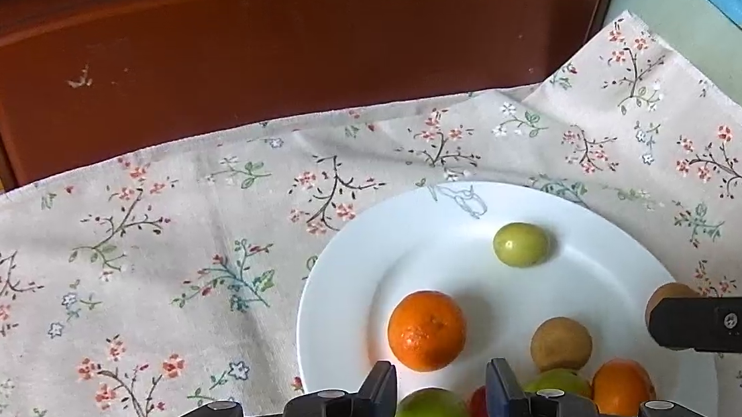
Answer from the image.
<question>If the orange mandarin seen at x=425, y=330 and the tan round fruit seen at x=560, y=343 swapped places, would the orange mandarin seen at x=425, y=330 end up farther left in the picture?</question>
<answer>no</answer>
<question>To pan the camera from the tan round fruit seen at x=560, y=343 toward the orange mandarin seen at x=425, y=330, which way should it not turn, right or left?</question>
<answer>right</answer>
